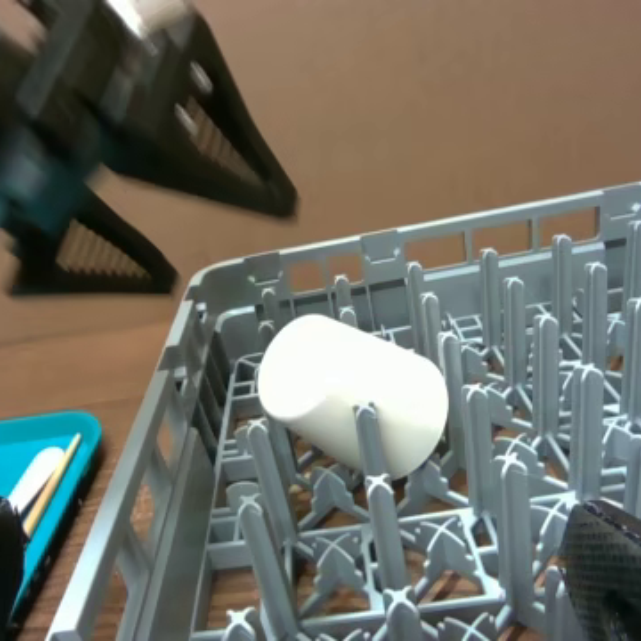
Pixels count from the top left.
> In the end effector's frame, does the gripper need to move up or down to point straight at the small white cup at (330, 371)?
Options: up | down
down
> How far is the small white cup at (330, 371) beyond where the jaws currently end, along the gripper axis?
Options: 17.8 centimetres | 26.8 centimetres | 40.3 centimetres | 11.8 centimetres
17.8 centimetres
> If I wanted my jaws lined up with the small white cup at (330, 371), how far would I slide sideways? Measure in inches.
0.7 inches right.
